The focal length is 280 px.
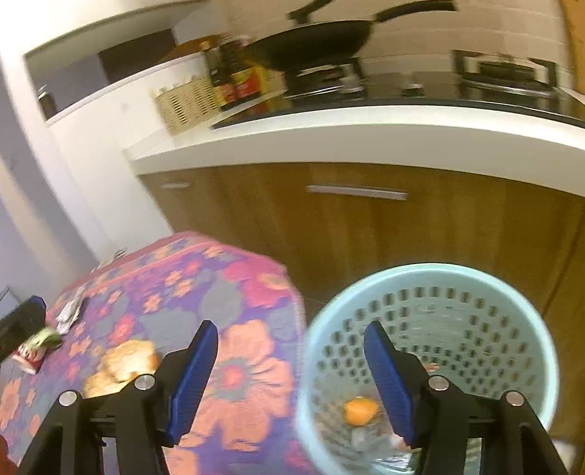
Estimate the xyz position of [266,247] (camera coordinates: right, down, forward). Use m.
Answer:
(-0.056, 0.021, 0.609)

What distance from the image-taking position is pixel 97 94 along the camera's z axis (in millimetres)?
602

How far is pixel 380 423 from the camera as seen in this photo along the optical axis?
0.321 m

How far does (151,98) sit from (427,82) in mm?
786

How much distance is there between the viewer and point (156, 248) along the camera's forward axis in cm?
43.3

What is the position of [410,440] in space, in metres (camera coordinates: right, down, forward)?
(0.032, 0.055, 0.057)

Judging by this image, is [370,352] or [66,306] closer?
[370,352]

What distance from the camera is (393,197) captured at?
335 mm

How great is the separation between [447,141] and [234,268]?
276mm

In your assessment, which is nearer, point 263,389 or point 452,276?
point 263,389

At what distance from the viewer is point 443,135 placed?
9.56 inches

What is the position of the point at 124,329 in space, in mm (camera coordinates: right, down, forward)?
(-213, 112, 296)

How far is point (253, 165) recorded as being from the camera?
0.461 m

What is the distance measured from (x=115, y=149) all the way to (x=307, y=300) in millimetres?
701

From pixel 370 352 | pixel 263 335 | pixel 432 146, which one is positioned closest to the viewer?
pixel 370 352

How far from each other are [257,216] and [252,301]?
1.006ft

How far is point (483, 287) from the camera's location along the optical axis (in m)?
0.270

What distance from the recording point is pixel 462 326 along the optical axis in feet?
1.042

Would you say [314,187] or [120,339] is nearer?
[120,339]

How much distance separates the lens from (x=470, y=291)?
0.942 feet

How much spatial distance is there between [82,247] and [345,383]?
1.104m

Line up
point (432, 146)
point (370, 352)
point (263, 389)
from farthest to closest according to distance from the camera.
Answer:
point (432, 146) → point (263, 389) → point (370, 352)

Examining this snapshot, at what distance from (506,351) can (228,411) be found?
0.315 meters
